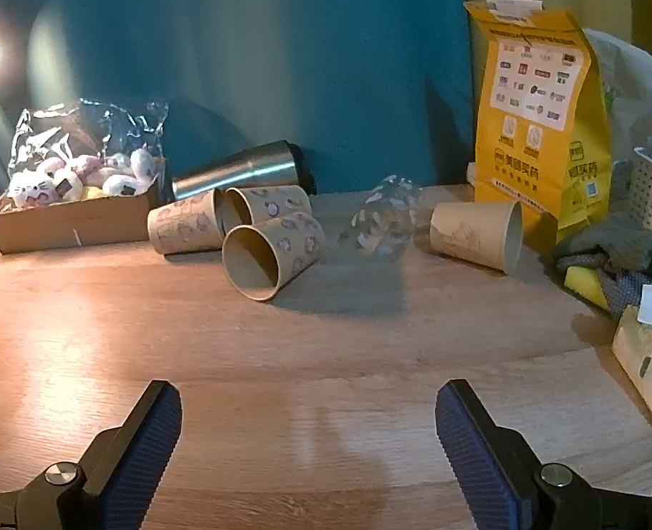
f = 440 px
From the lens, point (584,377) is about 0.297 m away.
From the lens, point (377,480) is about 0.249 m away.
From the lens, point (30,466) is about 0.247 m away.
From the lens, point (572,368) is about 0.306 m away.
